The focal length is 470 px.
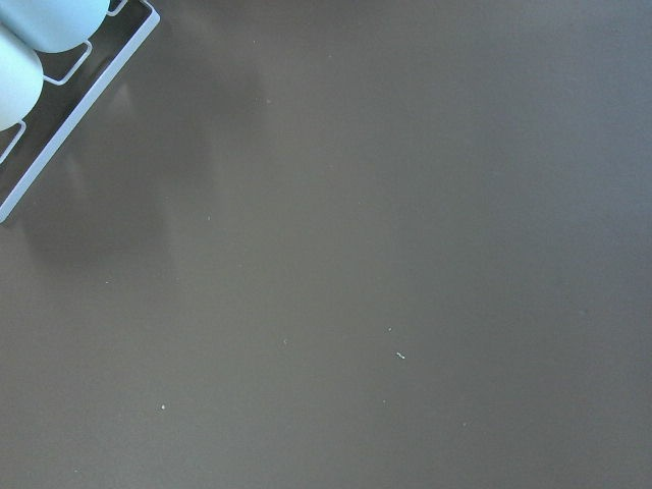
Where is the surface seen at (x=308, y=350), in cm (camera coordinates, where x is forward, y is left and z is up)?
(40.0, 1.5, -8.7)

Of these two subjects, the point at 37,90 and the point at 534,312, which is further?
the point at 534,312

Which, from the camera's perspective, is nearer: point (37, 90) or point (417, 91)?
point (37, 90)

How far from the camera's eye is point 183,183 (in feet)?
1.311

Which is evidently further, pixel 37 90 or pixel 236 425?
pixel 236 425

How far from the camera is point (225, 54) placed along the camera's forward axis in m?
0.399

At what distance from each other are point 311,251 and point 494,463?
0.236m

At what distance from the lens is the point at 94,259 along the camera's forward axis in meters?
0.401

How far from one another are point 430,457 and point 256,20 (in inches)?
15.60

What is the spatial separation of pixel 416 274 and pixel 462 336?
6.5 centimetres

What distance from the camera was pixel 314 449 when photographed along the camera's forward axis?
40.0cm

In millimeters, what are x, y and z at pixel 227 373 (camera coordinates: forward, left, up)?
(401, 83, -107)

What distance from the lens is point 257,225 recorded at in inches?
15.72

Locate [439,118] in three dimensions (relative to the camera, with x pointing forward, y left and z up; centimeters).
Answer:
(39.7, -9.5, 10.8)

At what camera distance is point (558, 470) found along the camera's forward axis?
0.398 m

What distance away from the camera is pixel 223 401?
401mm

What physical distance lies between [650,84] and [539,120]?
0.099 metres

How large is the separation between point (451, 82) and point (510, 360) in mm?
239

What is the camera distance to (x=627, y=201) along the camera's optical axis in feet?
1.301

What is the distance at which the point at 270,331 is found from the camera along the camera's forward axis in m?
0.400

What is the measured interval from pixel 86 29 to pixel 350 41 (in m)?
0.201
